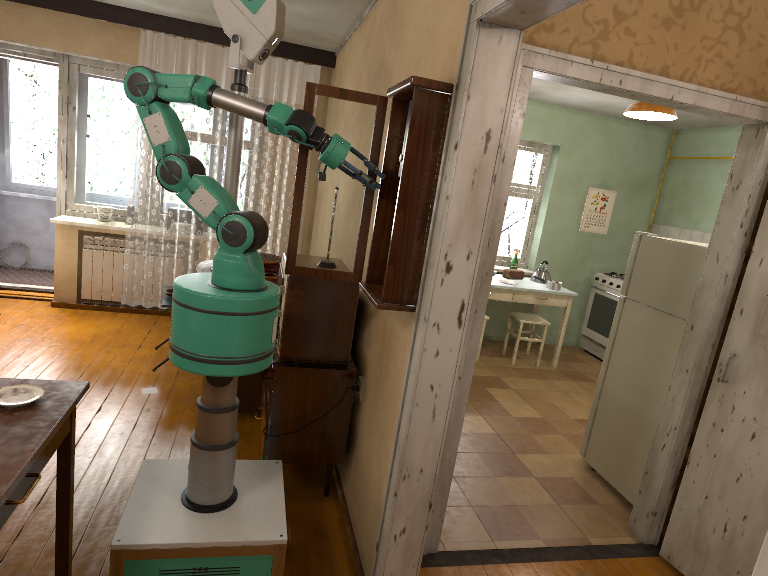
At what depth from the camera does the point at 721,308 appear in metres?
2.252

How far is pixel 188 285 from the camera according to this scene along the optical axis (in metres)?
1.610

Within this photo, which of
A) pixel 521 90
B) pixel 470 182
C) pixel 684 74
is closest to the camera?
pixel 470 182

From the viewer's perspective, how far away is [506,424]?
3579 millimetres

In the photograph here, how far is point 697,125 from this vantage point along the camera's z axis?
5044 millimetres

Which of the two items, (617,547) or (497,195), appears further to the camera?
(617,547)

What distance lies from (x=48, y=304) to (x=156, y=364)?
166.9 cm

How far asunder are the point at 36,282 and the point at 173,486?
4.082 m

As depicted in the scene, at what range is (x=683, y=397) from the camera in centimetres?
235.3

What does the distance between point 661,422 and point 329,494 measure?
5.388ft

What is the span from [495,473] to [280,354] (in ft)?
4.881

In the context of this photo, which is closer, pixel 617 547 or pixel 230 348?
pixel 230 348

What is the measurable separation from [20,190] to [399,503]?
546.3 centimetres

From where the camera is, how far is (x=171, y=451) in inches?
104.68

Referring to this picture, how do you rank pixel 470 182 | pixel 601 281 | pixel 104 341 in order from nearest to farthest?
pixel 470 182 < pixel 104 341 < pixel 601 281

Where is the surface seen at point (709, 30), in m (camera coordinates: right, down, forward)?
(1.230, -0.973, 1.935)

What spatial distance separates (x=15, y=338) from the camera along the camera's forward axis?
3740 mm

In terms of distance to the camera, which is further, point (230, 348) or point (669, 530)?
point (669, 530)

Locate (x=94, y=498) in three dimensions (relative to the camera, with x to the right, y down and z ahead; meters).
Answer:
(-1.260, 0.917, 2.229)

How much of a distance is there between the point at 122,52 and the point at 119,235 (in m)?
1.528

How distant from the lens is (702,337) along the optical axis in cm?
228.6

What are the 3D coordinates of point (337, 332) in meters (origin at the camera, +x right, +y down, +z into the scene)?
(-0.210, 0.201, 2.309)

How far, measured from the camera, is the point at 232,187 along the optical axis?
1.809 metres
